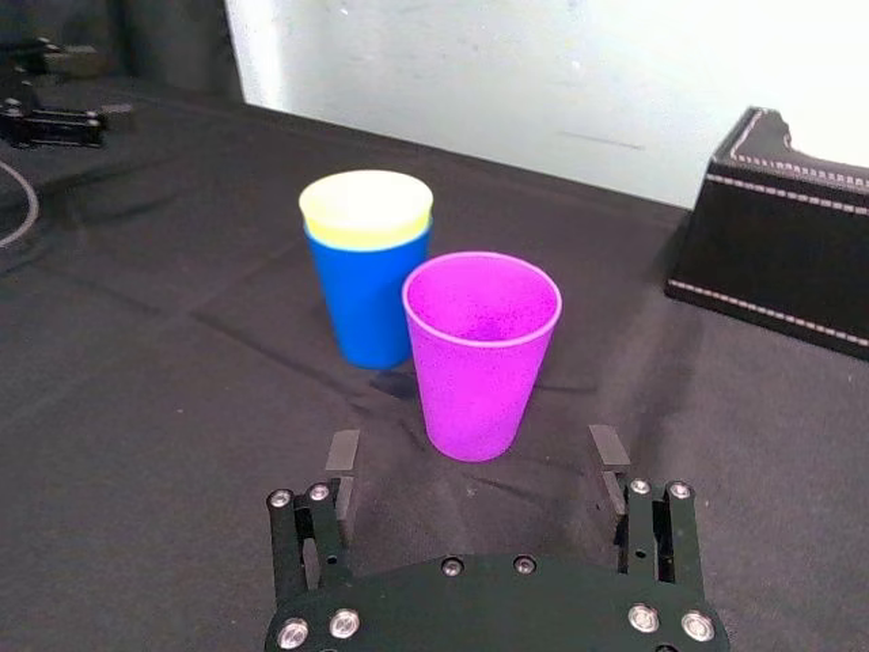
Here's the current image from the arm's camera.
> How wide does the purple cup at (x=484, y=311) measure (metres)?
0.054
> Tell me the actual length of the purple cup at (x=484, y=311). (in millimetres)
92
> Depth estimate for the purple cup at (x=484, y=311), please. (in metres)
0.255
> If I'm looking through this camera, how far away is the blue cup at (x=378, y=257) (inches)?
9.7
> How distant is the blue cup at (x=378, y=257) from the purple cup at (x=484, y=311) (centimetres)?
5.6
